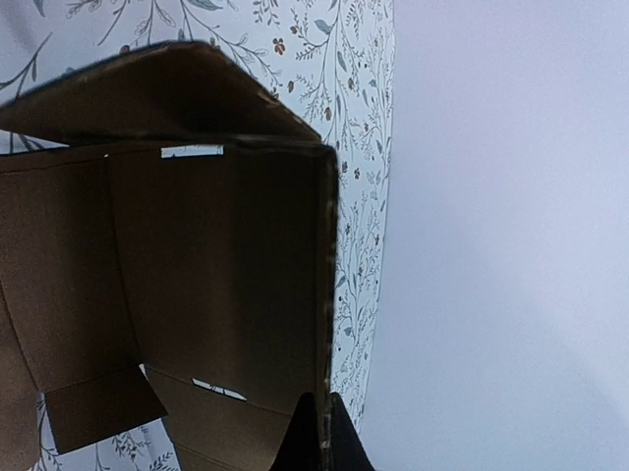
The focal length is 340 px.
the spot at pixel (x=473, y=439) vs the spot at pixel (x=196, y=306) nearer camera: The spot at pixel (x=196, y=306)
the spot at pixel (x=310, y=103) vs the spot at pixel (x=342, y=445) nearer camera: The spot at pixel (x=342, y=445)
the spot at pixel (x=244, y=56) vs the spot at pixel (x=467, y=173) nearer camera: The spot at pixel (x=244, y=56)
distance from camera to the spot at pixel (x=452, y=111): 19.3 in
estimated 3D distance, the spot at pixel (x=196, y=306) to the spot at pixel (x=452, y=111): 19.8 in
